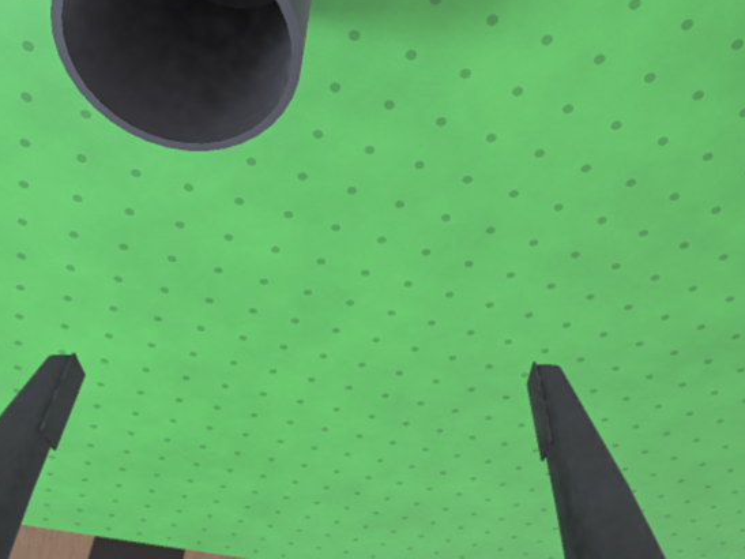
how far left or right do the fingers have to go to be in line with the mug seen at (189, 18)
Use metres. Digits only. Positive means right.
-0.065

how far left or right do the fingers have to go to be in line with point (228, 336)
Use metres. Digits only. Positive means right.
-0.086

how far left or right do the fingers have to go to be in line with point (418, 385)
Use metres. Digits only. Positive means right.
0.046

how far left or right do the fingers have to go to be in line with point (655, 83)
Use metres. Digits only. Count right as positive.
0.150

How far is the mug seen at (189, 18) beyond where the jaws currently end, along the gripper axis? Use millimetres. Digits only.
187

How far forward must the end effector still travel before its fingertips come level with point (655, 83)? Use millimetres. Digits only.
219

